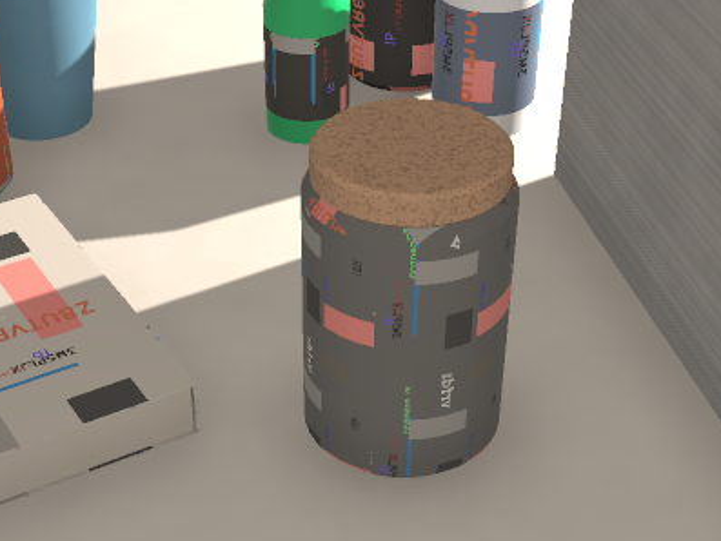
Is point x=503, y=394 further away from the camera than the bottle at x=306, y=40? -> no
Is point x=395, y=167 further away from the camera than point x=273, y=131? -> no
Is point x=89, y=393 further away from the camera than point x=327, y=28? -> no
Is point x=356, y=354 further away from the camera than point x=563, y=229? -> no
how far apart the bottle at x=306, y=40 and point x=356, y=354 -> 295 mm
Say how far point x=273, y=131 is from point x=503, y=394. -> 272 mm
